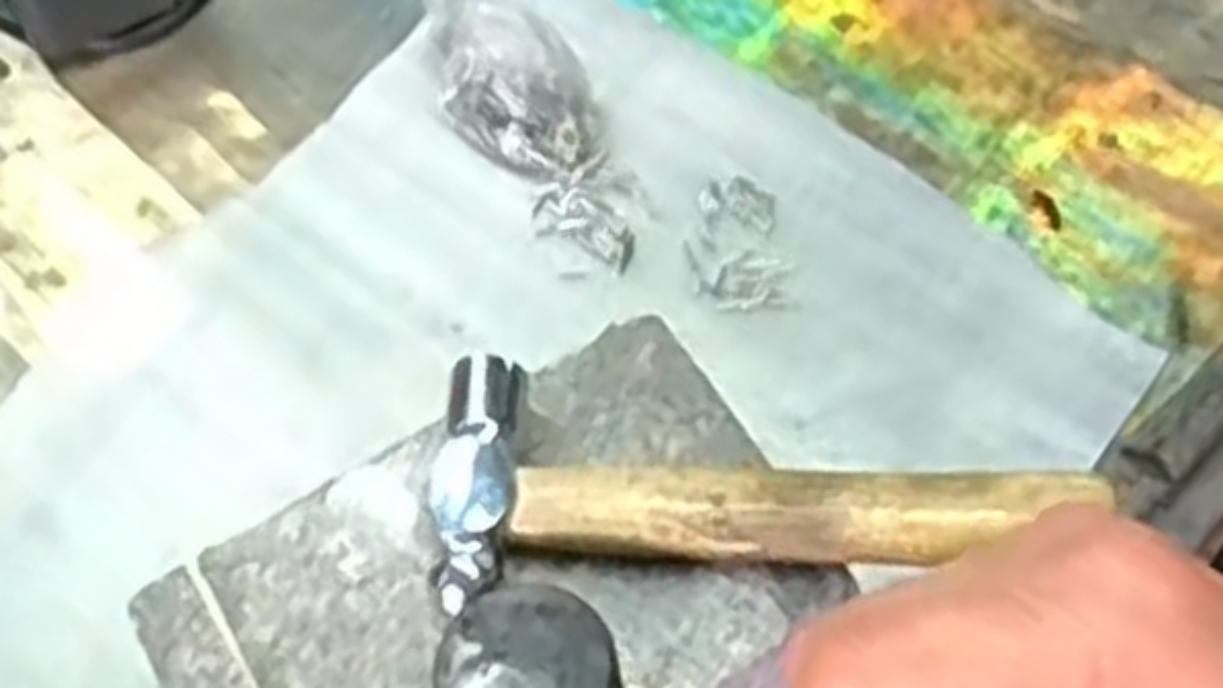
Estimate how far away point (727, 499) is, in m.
0.356
